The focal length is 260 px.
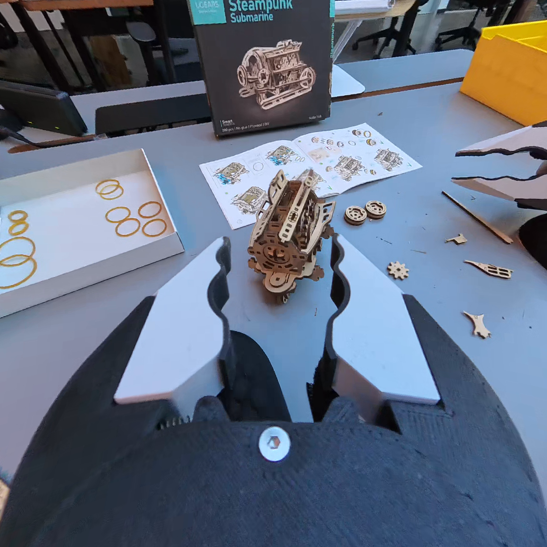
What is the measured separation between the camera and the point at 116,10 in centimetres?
122.6

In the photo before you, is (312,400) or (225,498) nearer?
(225,498)

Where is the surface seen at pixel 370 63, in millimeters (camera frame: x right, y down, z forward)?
(239, -517, 613)

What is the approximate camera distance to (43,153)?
392mm

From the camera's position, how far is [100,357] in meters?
0.074

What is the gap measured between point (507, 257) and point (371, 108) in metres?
0.365

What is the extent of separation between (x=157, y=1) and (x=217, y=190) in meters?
1.049

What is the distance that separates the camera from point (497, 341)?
239 mm

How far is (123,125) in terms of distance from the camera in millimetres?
440

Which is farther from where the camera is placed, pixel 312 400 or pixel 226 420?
pixel 312 400

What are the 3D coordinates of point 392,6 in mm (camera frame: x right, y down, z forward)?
(192, -432, 398)

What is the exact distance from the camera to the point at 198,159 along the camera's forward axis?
0.389 metres

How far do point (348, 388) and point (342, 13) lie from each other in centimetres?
55.3

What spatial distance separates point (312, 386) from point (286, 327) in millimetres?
54

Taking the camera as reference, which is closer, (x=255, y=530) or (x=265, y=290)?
(x=255, y=530)

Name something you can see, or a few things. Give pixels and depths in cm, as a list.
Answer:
- grey worktop (71,337): 24.2 cm

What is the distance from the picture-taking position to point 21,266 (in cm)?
28.1

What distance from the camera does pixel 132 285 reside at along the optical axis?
270mm
